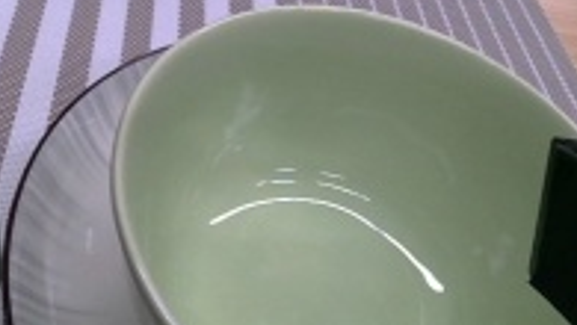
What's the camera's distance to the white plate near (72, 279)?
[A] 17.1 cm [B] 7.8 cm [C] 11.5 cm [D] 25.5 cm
[A] 17.1 cm
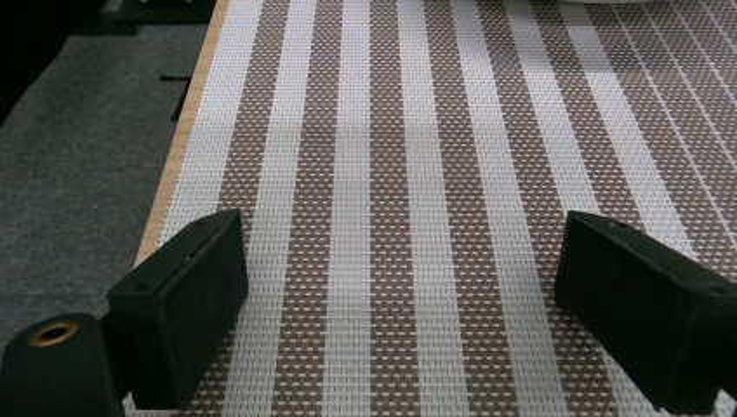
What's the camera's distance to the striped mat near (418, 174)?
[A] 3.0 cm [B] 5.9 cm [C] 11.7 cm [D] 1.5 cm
[C] 11.7 cm
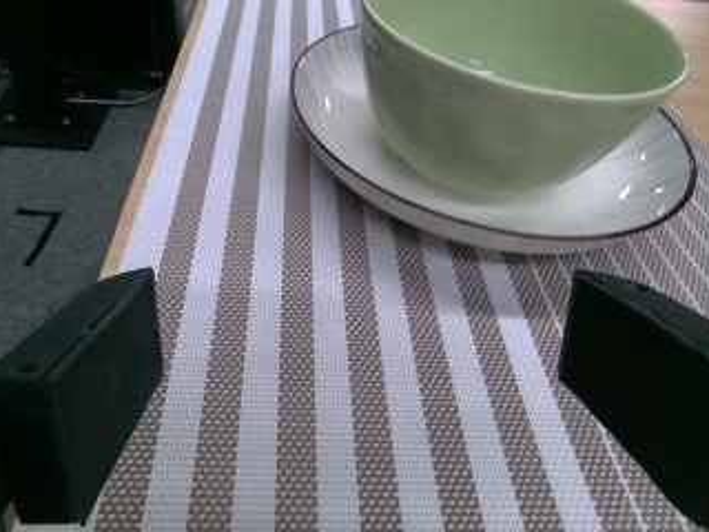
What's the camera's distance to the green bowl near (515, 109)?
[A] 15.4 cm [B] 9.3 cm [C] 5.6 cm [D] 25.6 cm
[A] 15.4 cm
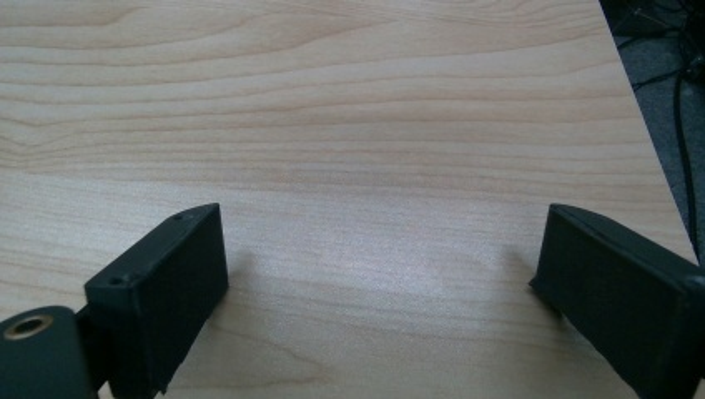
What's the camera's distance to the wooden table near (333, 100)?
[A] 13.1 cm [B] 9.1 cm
[A] 13.1 cm
